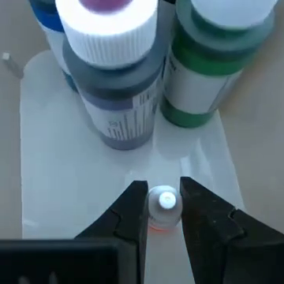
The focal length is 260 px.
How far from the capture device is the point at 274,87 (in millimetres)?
110

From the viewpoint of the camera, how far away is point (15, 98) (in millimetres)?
157

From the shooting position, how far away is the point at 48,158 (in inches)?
5.98

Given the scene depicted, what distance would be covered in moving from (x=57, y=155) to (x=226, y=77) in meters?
0.104

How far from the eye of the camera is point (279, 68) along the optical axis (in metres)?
0.104

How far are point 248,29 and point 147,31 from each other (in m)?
0.034

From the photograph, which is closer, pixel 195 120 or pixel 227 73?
pixel 227 73

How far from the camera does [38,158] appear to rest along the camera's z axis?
15.2 centimetres

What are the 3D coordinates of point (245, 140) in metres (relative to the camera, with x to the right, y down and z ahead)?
(0.056, -0.001, 0.139)

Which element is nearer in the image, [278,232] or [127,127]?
[278,232]

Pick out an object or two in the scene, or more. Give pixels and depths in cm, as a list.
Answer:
- tiny white-capped reddish dropper bottle (162, 202): 9.5 cm
- tray floor (82, 181): 14.8 cm

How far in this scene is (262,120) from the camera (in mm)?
123

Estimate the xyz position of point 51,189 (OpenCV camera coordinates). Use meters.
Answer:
(-0.053, 0.028, 0.146)

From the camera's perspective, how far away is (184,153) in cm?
15.5

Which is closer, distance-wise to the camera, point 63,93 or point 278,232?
point 278,232

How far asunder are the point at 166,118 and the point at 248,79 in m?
0.052

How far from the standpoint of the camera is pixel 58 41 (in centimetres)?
11.1
